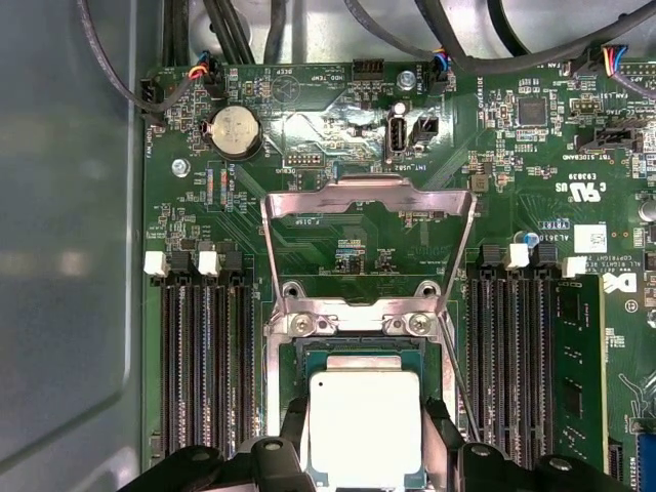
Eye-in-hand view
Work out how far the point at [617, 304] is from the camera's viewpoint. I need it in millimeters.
163
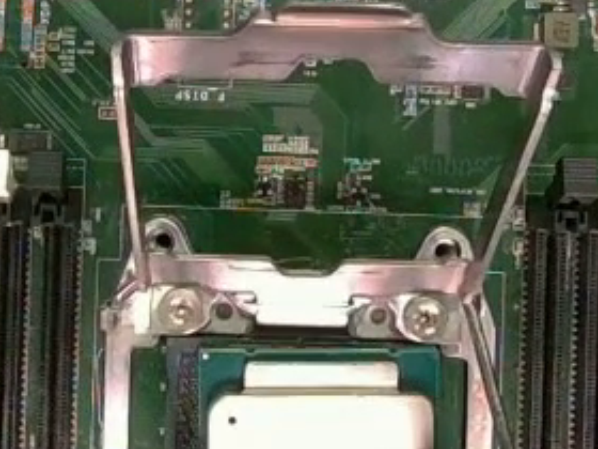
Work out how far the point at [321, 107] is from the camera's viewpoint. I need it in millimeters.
167
